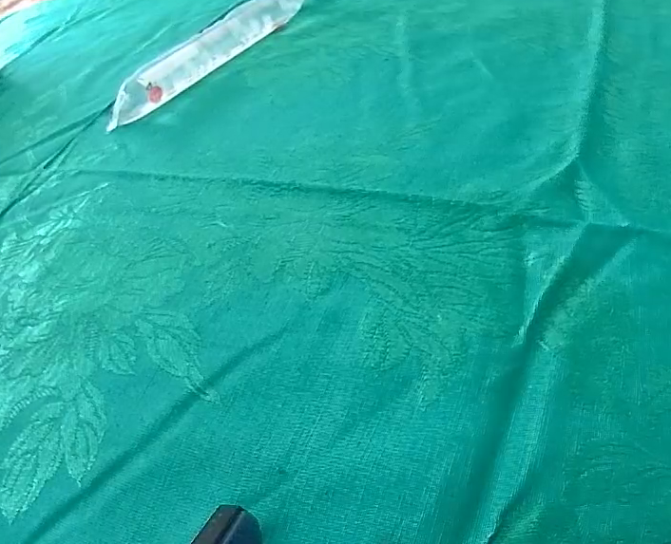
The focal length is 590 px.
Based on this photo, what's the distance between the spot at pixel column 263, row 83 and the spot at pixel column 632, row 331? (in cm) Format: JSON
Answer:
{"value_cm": 20.9}
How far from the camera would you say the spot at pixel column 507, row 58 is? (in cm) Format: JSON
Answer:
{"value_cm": 25.4}
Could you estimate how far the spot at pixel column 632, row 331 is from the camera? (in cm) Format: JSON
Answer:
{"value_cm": 13.5}
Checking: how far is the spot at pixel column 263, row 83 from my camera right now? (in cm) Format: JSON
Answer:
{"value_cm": 27.5}
